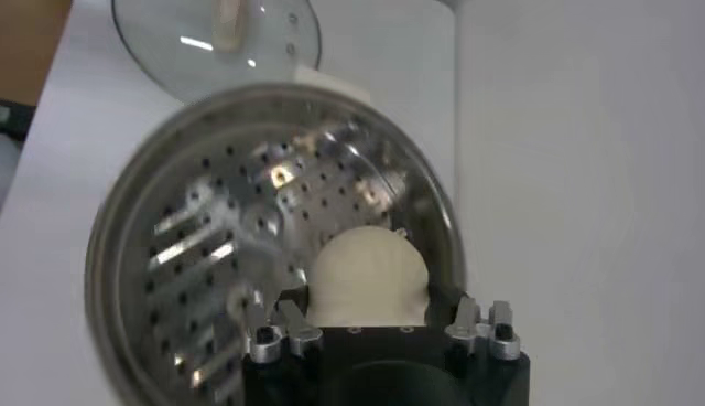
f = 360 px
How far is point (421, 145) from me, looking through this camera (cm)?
Somewhere near 62.7 centimetres.

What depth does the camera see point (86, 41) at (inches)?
Around 17.7 inches.

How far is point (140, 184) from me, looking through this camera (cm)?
27.4 centimetres, roughly.

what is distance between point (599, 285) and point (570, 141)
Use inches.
approx 7.2 inches

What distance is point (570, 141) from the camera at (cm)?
Roughly 46.5 centimetres.

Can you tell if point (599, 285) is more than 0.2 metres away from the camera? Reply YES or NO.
YES

